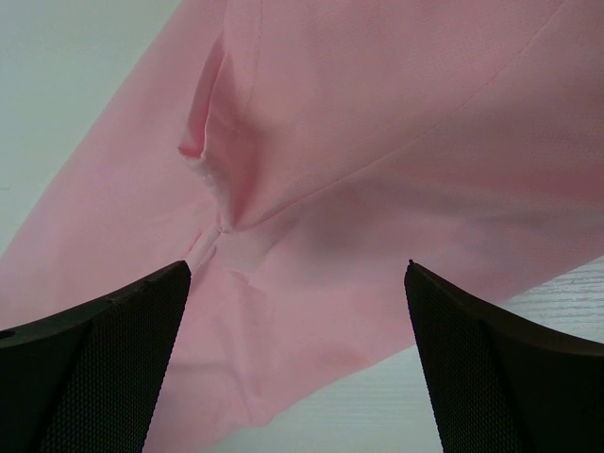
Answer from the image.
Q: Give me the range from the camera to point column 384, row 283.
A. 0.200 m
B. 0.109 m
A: A. 0.200 m
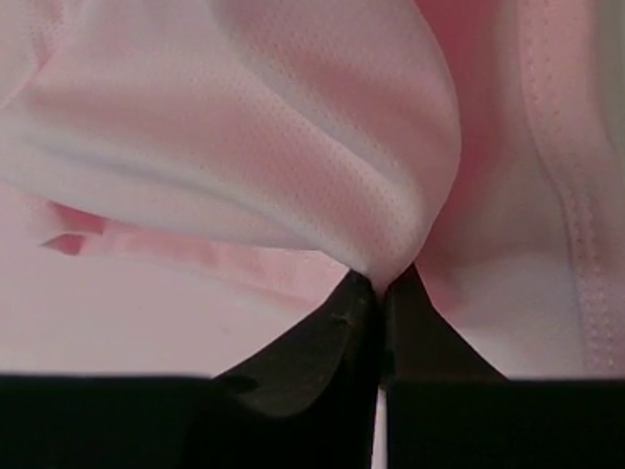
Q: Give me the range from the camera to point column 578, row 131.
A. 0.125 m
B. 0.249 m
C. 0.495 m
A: A. 0.125 m
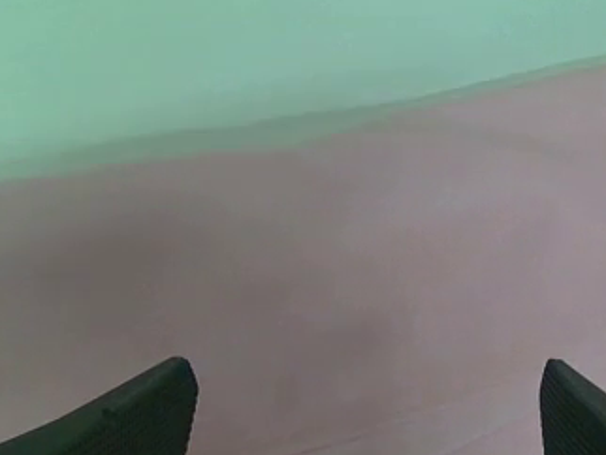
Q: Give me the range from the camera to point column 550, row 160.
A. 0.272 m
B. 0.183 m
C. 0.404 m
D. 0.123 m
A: A. 0.272 m
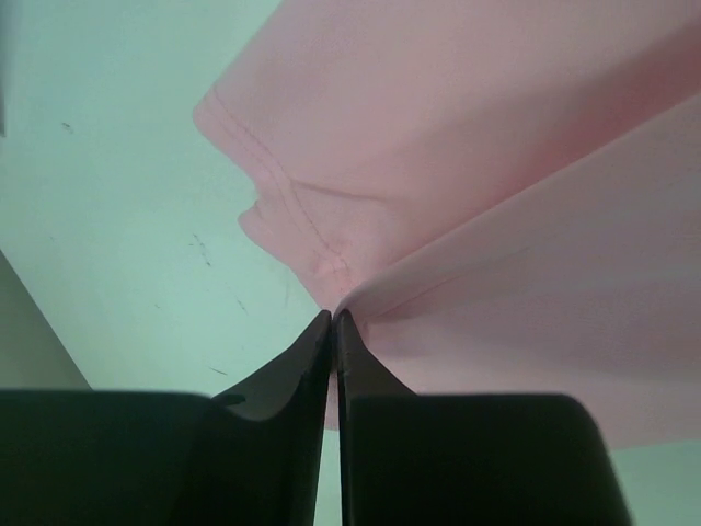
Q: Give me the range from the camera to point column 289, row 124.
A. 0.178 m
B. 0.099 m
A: A. 0.178 m
